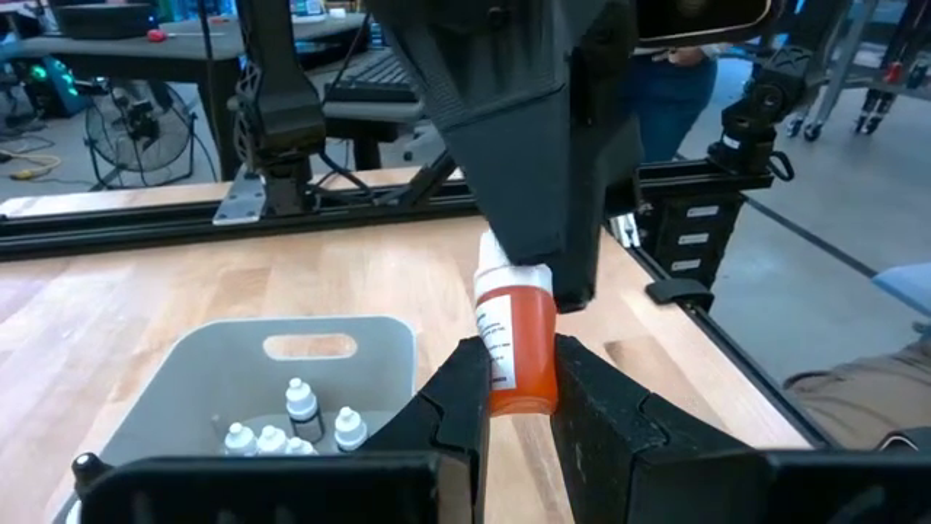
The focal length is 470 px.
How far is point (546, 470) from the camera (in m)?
0.289
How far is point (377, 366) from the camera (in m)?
0.300
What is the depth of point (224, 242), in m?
0.528
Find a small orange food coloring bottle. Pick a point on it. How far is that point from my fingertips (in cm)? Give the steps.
Where the fingertips would meet: pixel (513, 349), depth ≈ 11.0 cm
Small orange food coloring bottle: pixel (520, 350), depth ≈ 9.1 cm
Forward = object depth - fingertip depth = 9.1 - 11.0 = -1.9 cm
Right of the fingertips ≈ 0.0 cm
Down from the fingertips ≈ -0.3 cm
Straight-line distance = √(forward² + right² + down²) = √((-1.9)² + 0.0² + (-0.3)²) = 1.9 cm
